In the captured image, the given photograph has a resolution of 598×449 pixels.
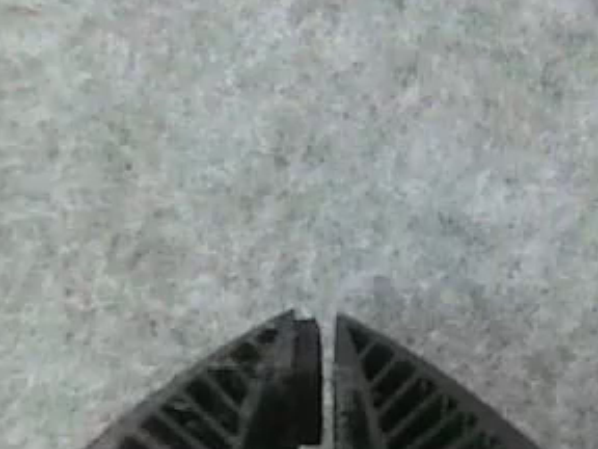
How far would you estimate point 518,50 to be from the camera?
136 mm

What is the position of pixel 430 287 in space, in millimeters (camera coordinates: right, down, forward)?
(19, 9, 135)

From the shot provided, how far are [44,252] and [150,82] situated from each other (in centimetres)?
2.8

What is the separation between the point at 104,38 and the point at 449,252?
0.190 ft

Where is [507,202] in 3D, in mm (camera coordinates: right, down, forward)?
(30, -3, 135)

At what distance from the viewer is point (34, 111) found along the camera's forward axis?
0.137 metres

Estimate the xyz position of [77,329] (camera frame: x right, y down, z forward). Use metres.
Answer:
(-0.031, 0.015, 0.135)

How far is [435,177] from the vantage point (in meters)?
0.136

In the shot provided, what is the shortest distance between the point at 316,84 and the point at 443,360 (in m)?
0.044

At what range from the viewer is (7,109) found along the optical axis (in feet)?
0.450

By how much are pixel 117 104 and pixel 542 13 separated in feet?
0.207

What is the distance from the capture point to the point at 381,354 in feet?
0.397

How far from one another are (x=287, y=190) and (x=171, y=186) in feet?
0.054

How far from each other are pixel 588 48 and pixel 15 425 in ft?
0.320

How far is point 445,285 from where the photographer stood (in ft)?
0.442

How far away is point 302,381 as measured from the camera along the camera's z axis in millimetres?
117

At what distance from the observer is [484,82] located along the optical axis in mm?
136

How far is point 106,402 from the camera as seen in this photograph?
13.5 cm
